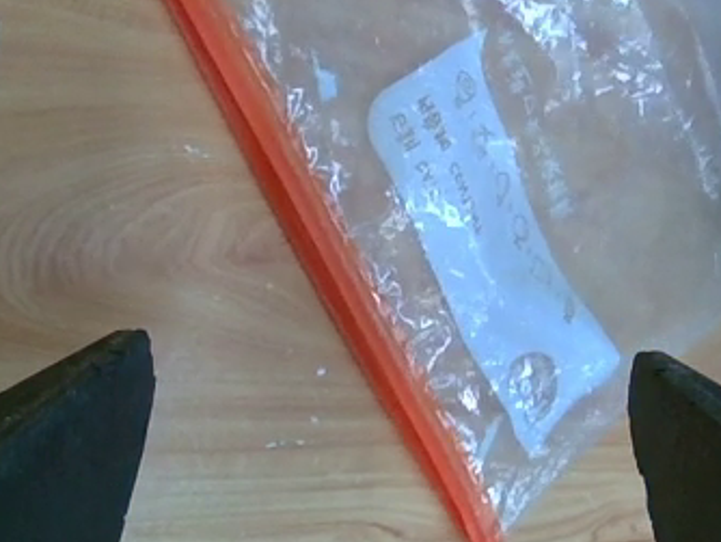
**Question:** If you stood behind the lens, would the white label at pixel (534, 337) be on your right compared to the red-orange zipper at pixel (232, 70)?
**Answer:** yes

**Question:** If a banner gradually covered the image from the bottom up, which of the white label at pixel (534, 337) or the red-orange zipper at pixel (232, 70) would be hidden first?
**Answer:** the white label

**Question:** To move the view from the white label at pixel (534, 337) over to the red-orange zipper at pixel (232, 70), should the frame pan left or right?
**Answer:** left

